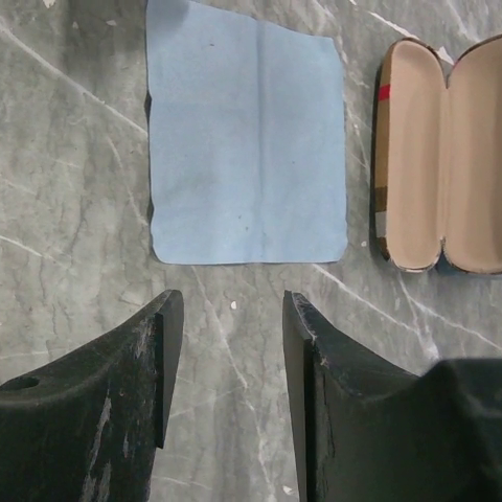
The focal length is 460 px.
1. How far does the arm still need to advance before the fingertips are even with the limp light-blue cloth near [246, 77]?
15.8 cm.
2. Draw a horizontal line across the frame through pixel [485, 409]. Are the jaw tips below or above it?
Above.
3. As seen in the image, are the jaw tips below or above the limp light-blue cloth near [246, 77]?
Below.
